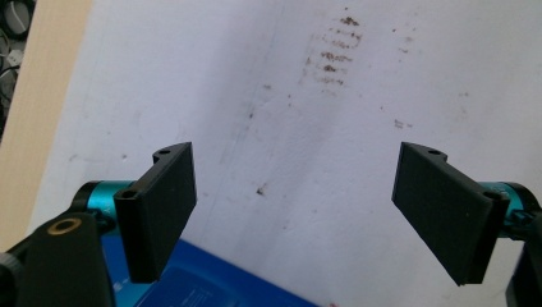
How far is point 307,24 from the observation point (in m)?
0.258

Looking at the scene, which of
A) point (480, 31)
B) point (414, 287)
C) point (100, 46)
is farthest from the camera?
point (100, 46)

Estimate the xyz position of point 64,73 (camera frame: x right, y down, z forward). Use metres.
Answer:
(-0.238, -0.092, 0.317)

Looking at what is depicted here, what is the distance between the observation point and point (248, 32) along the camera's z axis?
0.268m

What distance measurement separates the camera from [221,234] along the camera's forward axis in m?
0.285

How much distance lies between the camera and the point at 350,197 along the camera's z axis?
0.262 meters

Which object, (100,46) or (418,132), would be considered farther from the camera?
(100,46)

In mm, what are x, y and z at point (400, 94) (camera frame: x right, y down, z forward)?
(116, -53, 248)

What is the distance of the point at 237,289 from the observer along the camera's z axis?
9.74 inches

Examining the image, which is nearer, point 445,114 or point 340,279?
point 445,114

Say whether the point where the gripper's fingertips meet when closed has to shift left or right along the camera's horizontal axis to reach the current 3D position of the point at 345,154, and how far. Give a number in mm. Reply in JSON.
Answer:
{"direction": "right", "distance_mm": 60}

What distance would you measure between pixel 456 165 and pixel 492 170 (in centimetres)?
2.9

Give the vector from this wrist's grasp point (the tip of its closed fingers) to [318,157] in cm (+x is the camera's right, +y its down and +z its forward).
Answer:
(3.6, -0.3, 15.1)

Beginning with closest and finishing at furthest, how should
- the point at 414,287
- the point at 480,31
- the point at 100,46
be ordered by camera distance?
the point at 480,31 → the point at 414,287 → the point at 100,46

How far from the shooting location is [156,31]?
0.930ft

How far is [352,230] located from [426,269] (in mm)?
75

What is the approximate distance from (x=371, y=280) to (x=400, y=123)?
0.151 m

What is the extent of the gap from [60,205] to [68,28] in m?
0.203

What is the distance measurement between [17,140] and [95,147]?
12.5 cm

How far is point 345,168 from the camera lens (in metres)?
0.260

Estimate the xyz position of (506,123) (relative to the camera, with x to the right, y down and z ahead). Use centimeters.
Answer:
(20.2, -2.6, 23.5)

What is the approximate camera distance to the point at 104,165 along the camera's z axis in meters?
0.303

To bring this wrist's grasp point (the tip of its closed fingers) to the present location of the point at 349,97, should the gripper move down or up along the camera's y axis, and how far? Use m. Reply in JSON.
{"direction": "up", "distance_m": 0.059}

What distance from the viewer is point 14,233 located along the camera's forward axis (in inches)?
13.55

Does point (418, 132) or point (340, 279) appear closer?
point (418, 132)

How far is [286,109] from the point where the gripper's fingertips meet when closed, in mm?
161

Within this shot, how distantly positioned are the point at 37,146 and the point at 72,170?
0.067 m
